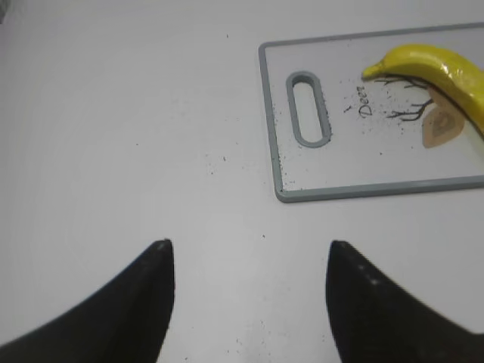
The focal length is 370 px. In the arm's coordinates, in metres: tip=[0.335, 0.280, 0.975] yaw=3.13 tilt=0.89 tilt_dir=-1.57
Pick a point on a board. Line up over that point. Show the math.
Board: pixel (356, 188)
Spot straight below the gripper: (249, 345)
Offset right in the picture: about 0.106 m
Offset up in the picture: about 0.140 m
Picture right, in the arm's axes = (cos(yaw), sin(yaw)) = (cos(3.13), sin(3.13)) = (-1.000, 0.012)
Picture up, in the arm's axes = (-sin(yaw), cos(yaw)) = (-0.012, -1.000)
Move = offset right * picture right + offset up * picture up = 0.106 * (-1.000, 0.012) + 0.140 * (-0.012, -1.000) = (-0.108, -0.139) m
Goal = tip + move = (0.335, 0.280) + (-0.108, -0.139) = (0.227, 0.141) m
Length of the move = sqrt((-0.108)^2 + (-0.139)^2) = 0.176 m
Lined up before moving (within 0.02 m)? 0.176 >= 0.02, so no
